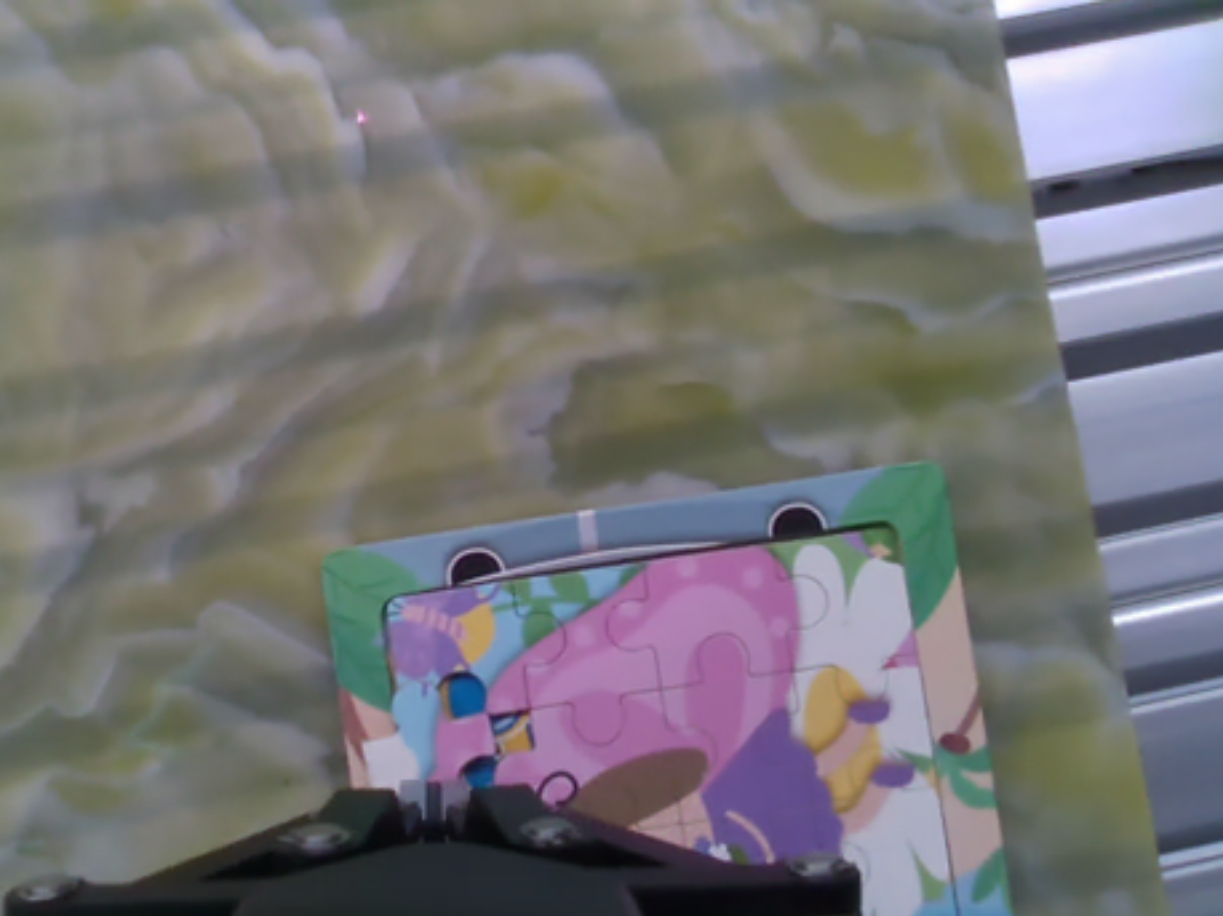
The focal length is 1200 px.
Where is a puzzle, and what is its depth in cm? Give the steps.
Pixel: (690, 682)
Edges: (472, 783), (977, 709)
Apparent span = sqrt((977 - 472)^2 + (783 - 709)^2) = 510 px
True span: about 11.9 cm
Distance from the camera = focal length * true span / apparent span = 1200 * 11.9 / 510 = 28.0 cm
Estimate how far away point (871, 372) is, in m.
0.290
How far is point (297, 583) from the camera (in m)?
0.283
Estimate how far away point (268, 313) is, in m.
0.285
